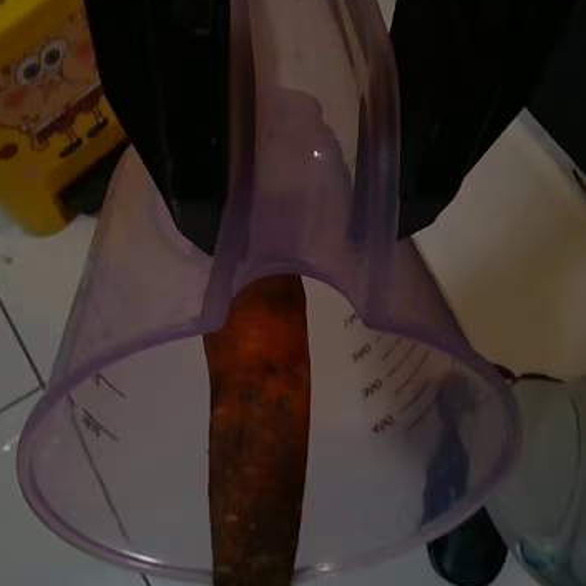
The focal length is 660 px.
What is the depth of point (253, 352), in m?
0.108
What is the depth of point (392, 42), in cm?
8.1
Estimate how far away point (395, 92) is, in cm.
8.1
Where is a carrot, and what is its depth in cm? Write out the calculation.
Location: (259, 352)
Opposite edges: (209, 497), (302, 495)
Size in the image = sqrt((302 - 209)^2 + (497 - 495)^2) = 93 px
Real size ≈ 1.5 cm
Distance = focal length * real size / size in the image = 660 * 1.5 / 93 = 10.6 cm
